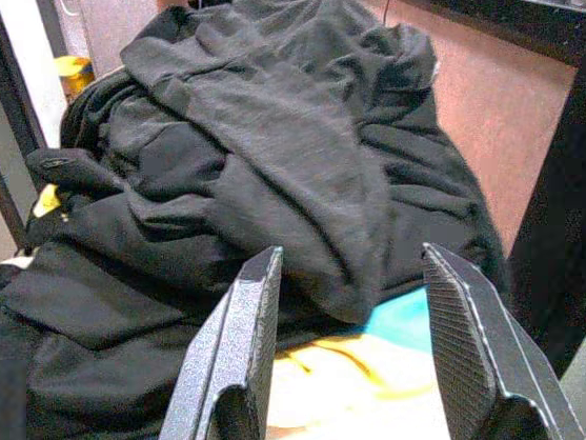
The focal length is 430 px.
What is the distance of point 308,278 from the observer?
0.216m

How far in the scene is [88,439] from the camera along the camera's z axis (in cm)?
21.8

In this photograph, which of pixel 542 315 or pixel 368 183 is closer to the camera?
pixel 368 183

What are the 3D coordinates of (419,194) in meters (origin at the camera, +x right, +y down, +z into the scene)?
(0.084, -0.017, 0.282)

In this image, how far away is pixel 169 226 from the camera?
0.239 m

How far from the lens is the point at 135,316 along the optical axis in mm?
254

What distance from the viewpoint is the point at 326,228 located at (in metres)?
0.216

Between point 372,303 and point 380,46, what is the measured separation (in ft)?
0.699

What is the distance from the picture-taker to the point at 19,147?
3.386ft

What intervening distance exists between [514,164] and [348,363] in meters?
0.542

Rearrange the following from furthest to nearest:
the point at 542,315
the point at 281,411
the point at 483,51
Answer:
the point at 483,51, the point at 542,315, the point at 281,411

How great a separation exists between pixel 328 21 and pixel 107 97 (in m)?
0.178

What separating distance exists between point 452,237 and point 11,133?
1084mm

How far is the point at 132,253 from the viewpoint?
0.831 feet

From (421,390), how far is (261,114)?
0.187m

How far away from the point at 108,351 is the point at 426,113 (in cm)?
29.9

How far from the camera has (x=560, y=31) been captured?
0.527 meters

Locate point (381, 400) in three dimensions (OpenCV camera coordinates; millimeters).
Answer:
(47, 96, 229)

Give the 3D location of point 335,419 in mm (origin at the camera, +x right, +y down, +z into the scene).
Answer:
(22, 100, 217)

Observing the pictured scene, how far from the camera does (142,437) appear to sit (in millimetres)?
223

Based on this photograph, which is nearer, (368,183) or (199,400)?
(199,400)

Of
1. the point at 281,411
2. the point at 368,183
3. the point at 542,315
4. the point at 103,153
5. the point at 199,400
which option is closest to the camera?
the point at 199,400

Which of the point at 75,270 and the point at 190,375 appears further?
the point at 75,270
